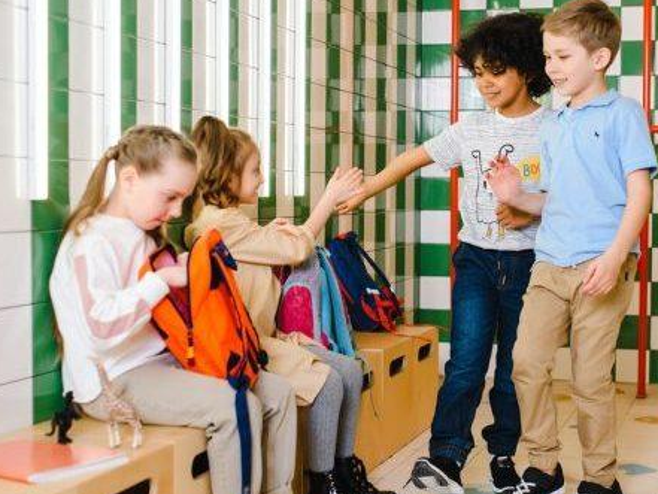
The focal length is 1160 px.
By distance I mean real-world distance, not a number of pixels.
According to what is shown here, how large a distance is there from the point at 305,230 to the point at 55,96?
2.28ft

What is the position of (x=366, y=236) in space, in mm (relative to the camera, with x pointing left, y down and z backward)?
(-133, -37, -4120)

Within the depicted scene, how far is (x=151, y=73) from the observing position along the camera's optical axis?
272cm

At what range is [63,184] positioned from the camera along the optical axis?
2.40m

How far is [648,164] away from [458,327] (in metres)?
0.67

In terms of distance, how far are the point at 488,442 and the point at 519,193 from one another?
2.26 feet

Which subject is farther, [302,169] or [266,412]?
[302,169]

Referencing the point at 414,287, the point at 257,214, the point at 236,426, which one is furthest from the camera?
the point at 414,287

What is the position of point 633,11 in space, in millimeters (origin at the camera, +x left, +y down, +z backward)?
(-1200, -932, -4492)

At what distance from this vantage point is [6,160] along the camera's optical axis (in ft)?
7.36

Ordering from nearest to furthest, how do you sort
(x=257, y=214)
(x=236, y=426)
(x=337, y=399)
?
1. (x=236, y=426)
2. (x=337, y=399)
3. (x=257, y=214)

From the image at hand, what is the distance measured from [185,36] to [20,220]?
0.78 m

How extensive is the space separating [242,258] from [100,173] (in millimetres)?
461

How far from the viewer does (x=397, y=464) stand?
328 centimetres

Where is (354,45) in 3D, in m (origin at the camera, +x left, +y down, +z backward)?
(-0.09, -0.69, -3.99)

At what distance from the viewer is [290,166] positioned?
3455 mm

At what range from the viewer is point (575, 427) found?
3.76 metres

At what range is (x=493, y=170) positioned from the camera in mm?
2752

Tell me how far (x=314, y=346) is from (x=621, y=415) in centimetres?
157

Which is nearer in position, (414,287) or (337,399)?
(337,399)

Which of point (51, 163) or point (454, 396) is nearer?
point (51, 163)

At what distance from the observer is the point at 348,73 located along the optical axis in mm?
3926

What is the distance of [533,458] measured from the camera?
9.04ft
